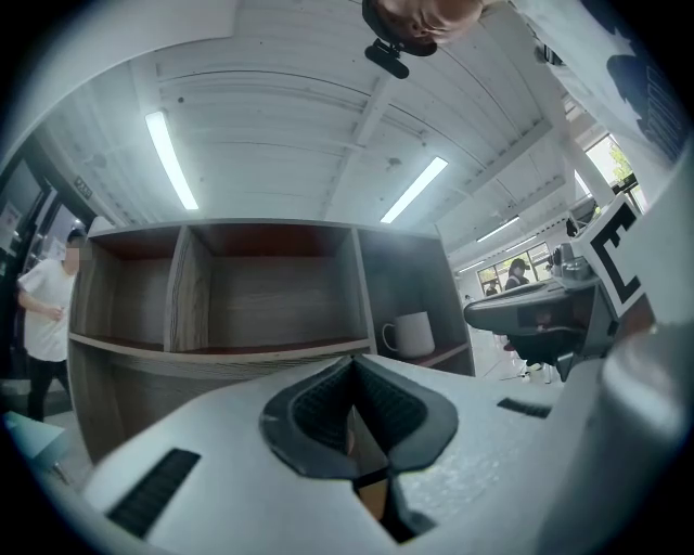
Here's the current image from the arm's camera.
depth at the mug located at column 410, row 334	313 millimetres
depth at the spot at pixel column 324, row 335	350 millimetres
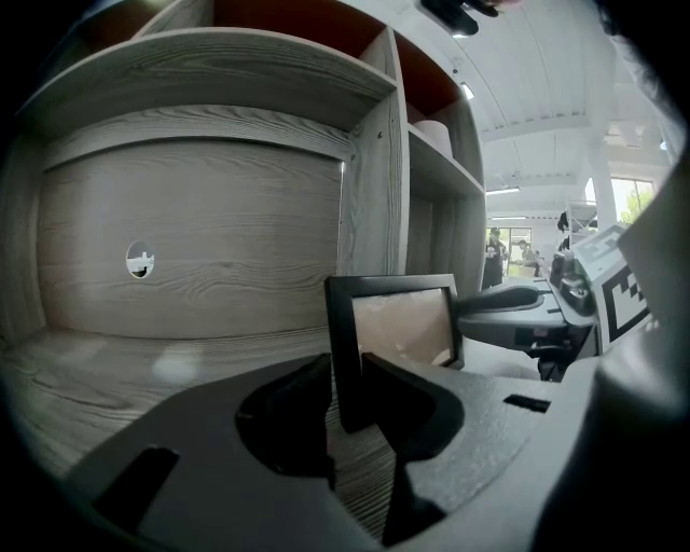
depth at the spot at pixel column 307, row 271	244 millimetres
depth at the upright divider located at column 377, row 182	171 millimetres
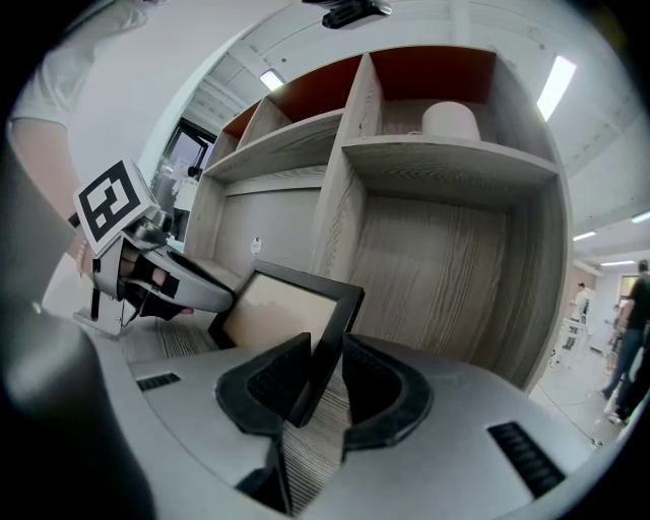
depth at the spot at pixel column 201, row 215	500 millimetres
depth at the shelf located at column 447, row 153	113 millimetres
